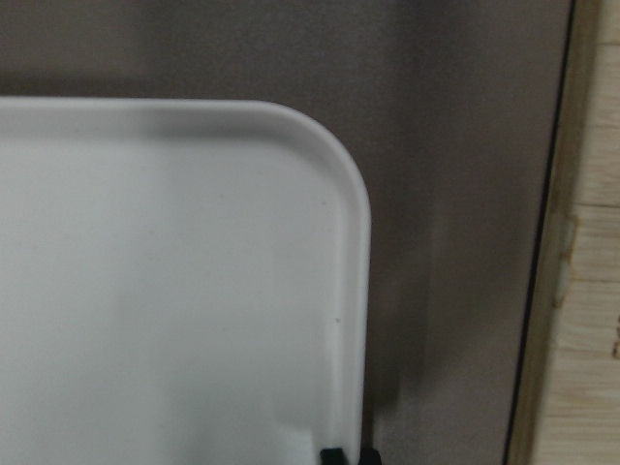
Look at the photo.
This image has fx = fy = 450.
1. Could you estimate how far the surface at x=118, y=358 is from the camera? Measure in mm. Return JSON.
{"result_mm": 145}
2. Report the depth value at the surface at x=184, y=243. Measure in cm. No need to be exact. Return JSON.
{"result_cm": 14}
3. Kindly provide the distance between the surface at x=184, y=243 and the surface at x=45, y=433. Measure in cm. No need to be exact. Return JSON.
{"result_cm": 8}
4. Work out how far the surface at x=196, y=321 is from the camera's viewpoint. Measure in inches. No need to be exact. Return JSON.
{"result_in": 6}
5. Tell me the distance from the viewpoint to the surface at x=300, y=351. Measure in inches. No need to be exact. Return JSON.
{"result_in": 6}
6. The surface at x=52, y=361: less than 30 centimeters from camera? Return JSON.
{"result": true}
